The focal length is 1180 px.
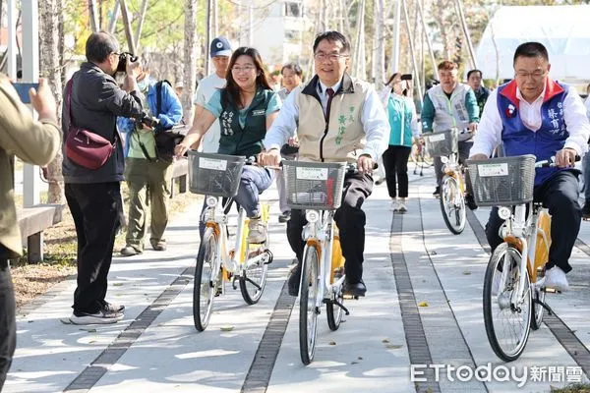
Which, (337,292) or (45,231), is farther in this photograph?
(45,231)

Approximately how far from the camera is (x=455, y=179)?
14133 mm

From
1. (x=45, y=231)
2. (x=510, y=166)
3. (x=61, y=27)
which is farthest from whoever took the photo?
(x=61, y=27)

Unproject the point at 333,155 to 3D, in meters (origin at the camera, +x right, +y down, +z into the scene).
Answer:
(0.26, -0.27, 7.91)

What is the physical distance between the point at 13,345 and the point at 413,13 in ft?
147

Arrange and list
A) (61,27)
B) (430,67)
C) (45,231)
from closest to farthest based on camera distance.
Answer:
(45,231), (61,27), (430,67)

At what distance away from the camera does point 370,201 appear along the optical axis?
58.8 ft

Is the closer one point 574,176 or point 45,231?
point 574,176

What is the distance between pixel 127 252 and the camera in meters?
11.7

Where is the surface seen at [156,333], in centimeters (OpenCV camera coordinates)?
(-94, 93, 797)

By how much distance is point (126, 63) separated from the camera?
9.01 metres

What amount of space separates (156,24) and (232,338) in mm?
34225

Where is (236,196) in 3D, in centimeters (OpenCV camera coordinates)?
(-43, 0, 870)

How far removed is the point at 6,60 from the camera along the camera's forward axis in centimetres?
1170

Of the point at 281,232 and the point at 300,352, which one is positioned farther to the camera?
the point at 281,232

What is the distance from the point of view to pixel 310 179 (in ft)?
22.6

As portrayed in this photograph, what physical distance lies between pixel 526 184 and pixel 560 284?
38.5 inches

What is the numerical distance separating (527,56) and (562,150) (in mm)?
781

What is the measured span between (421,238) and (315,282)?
21.1 feet

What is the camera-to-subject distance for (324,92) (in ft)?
26.1

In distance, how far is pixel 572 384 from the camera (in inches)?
251

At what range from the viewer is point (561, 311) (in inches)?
339

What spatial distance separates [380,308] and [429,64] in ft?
201
